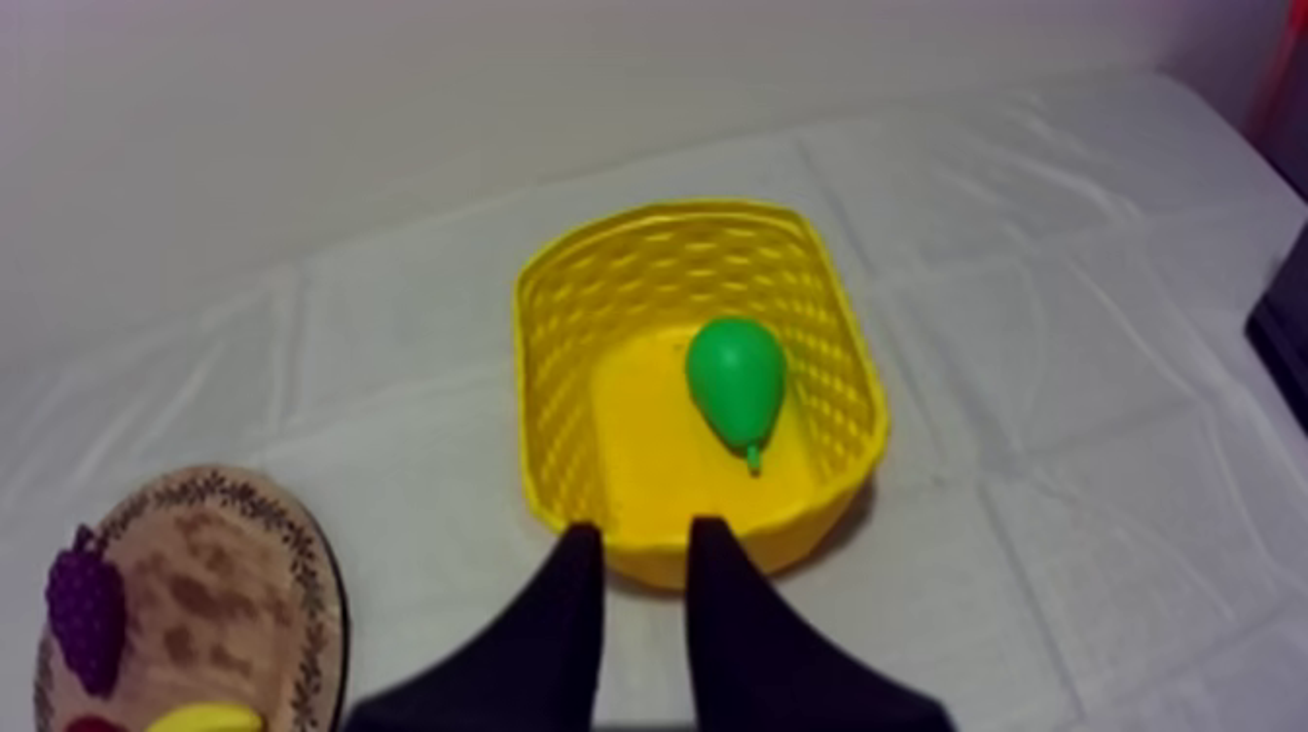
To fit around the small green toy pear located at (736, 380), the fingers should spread six centimetres.
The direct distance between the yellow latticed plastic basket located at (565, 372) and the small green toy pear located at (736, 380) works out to eleven centimetres.
